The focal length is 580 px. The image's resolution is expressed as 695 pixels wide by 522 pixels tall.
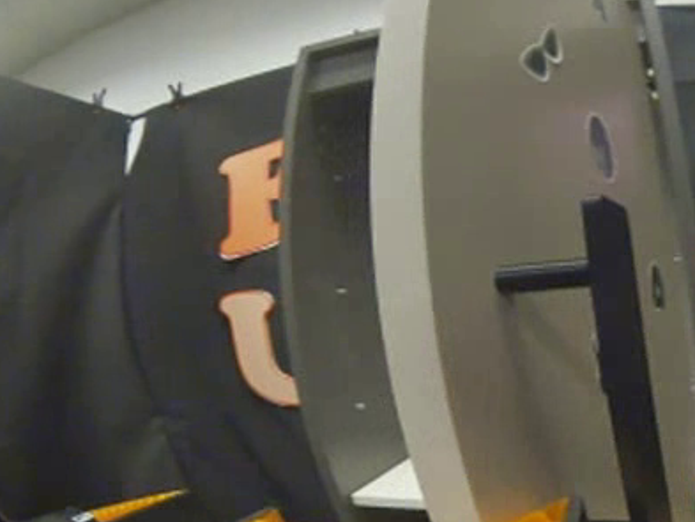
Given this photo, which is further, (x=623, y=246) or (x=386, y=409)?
(x=386, y=409)

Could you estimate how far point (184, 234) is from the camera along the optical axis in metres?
1.389

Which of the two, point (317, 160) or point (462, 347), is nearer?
point (462, 347)

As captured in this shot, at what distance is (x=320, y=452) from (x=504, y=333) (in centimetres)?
52.7

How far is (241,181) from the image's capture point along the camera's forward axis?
131.4 cm

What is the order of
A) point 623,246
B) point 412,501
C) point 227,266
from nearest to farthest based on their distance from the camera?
point 623,246 < point 412,501 < point 227,266

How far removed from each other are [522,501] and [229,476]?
1.320m

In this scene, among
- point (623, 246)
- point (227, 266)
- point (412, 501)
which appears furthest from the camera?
point (227, 266)

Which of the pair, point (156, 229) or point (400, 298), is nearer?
point (400, 298)

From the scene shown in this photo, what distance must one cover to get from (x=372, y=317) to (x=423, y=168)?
2.103 ft

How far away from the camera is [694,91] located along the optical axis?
0.893m

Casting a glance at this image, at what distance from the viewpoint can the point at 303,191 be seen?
0.646 meters

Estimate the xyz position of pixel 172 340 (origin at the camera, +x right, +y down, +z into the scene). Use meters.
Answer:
(-0.466, 0.207, 1.377)

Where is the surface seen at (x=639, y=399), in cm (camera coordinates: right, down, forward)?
(6.4, 3.6, 11.1)

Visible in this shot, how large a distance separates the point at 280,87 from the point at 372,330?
81.9 cm

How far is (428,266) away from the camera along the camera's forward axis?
11.9 cm

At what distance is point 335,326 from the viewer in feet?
2.228

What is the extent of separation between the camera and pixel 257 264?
126.7 centimetres

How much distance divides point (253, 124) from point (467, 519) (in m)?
1.316

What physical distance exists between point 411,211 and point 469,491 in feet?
0.229

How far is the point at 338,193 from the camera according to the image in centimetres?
71.8

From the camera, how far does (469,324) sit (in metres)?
0.125

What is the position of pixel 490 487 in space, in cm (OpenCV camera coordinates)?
(2.8, 5.8, 11.5)
